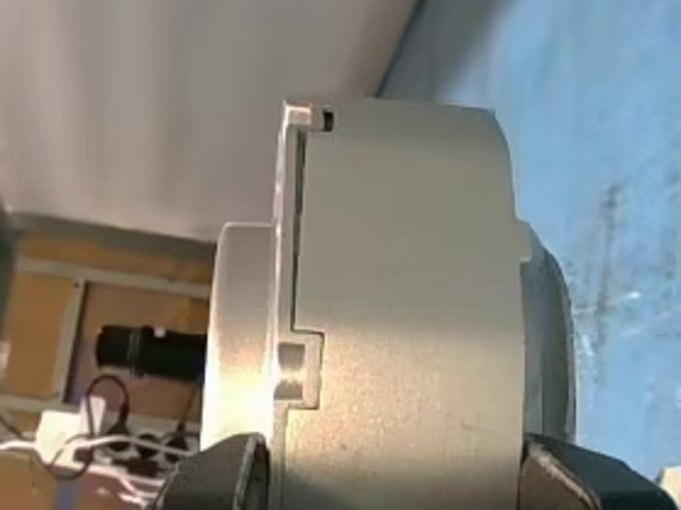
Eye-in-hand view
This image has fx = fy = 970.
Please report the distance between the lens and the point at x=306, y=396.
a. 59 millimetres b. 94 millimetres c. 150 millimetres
b.
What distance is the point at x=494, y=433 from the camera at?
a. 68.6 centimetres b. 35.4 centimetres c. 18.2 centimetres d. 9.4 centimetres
d.
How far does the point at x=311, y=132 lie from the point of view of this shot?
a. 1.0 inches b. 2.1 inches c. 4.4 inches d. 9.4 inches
c.
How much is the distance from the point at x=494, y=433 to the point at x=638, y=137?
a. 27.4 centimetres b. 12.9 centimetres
a.
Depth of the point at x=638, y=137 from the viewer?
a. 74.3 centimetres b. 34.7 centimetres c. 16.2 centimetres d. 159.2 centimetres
b.
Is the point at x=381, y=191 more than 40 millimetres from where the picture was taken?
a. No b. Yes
b.
